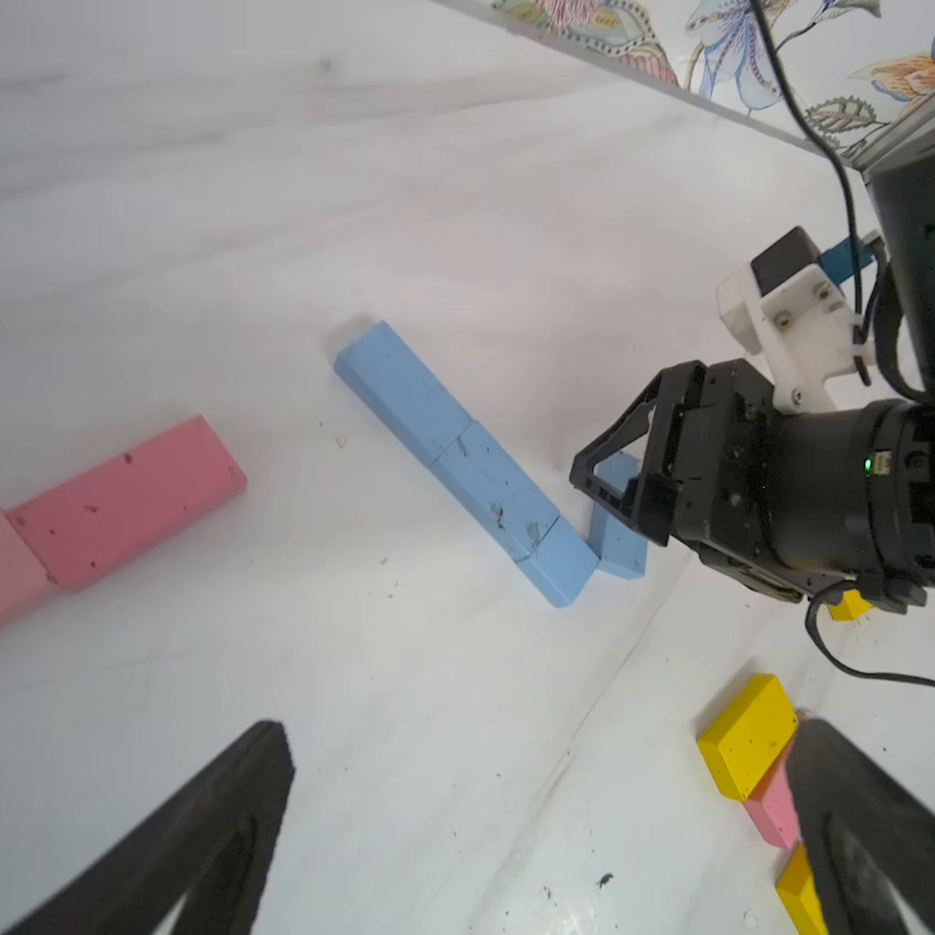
Question: Looking at the picture, are the fingertips to the right or to the left of the yellow block seen at (744, 742)?
(1) left (2) right
Answer: (1)

Question: Compared with the pink block seen at (121, 508), is the light blue block seen at (562, 562) on the right or the left in the picture?
(1) left (2) right
Answer: (2)

Question: Compared with the yellow block seen at (744, 742), is the pink block seen at (121, 508) closer to the camera or farther from it?
(1) farther (2) closer
Answer: (2)

Question: On screen, relative to the yellow block seen at (744, 742), is the pink block seen at (121, 508) up or down?
(1) up (2) down
Answer: (1)

Question: Starting from the light blue block seen at (562, 562), which way in the image do you go to reach the yellow block seen at (744, 742): up or down?
(1) up (2) down
Answer: (2)

